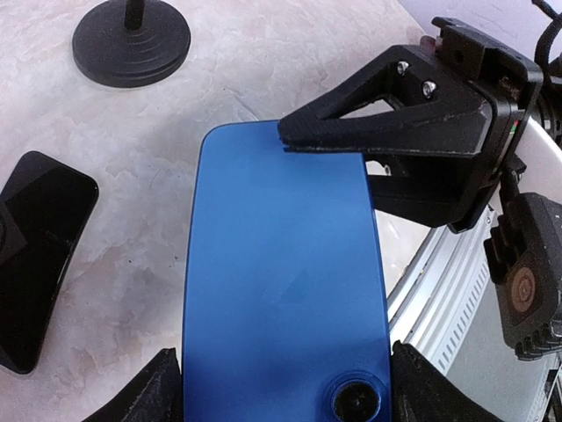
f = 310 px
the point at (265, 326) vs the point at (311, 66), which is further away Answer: point at (311, 66)
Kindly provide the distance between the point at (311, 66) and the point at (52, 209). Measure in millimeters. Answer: 291
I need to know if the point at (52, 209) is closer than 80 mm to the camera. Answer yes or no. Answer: No.
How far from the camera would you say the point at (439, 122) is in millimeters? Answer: 98
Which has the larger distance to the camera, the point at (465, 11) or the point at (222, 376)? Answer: point at (465, 11)
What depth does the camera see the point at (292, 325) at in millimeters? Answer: 95
